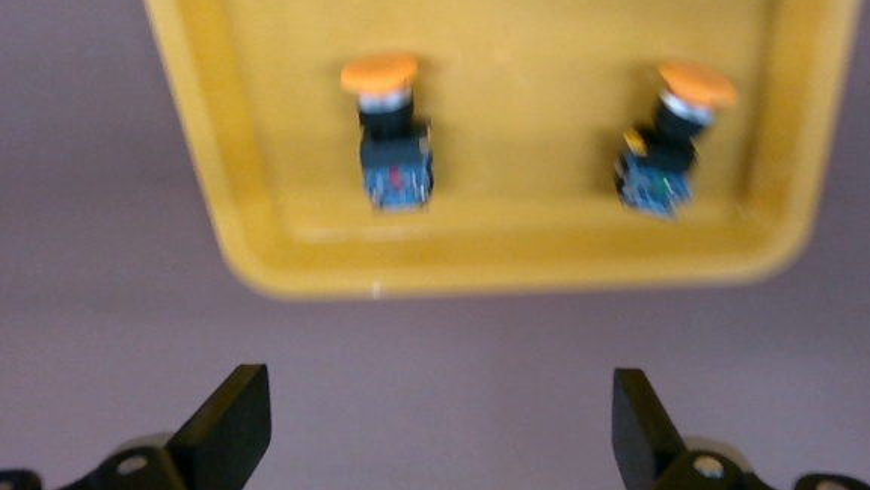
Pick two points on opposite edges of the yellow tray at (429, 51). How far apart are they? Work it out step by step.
Real size ~ 33.7 cm
Edges: (162, 51), (848, 51)
Size in the image = 848 - 162 = 686 px
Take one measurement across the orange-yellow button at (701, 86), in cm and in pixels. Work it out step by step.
Real size ~ 4.0 cm
Edges: (661, 73), (737, 98)
Size in the image = sqrt((737 - 661)**2 + (98 - 73)**2) = 80 px
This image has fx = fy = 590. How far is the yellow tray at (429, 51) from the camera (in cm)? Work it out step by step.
Distance from the camera = focal length * real size / size in the image = 590 * 33.7 / 686 = 29.0 cm
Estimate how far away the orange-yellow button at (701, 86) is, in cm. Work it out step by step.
Distance from the camera = focal length * real size / size in the image = 590 * 4.0 / 80 = 29.5 cm
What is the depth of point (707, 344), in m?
0.388
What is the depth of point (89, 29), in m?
0.307
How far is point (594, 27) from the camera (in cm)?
30.3
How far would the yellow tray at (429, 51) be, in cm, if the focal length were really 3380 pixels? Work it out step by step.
Distance from the camera = focal length * real size / size in the image = 3380 * 33.7 / 686 = 166.0 cm
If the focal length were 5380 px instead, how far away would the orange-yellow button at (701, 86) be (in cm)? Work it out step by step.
Distance from the camera = focal length * real size / size in the image = 5380 * 4.0 / 80 = 269.0 cm
